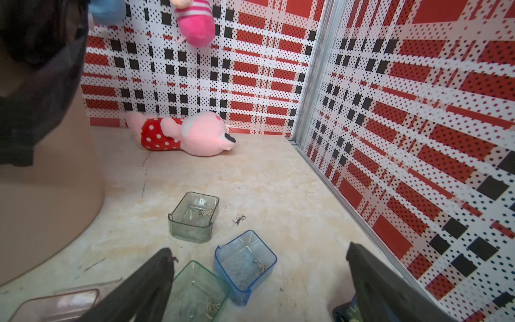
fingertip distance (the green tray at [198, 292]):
14.3 centimetres
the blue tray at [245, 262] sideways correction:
1.9 centimetres to the left
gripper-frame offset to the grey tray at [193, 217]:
10.0 centimetres to the left, 10.7 centimetres down and 14.2 centimetres forward
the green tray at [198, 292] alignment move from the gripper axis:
6.6 centimetres to the left and 11.7 centimetres down
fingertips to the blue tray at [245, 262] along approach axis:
8.6 centimetres
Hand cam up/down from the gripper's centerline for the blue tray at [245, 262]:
down
